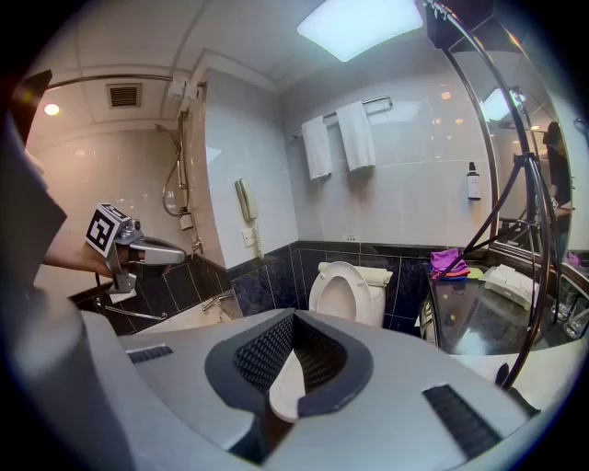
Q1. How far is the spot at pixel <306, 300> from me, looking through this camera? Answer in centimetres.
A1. 118.4

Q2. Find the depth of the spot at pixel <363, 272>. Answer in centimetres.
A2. 71.4

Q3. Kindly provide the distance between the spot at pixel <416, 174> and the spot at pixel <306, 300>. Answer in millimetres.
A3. 1186

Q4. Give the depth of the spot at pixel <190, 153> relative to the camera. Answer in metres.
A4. 0.662

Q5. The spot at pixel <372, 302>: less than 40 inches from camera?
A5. Yes.

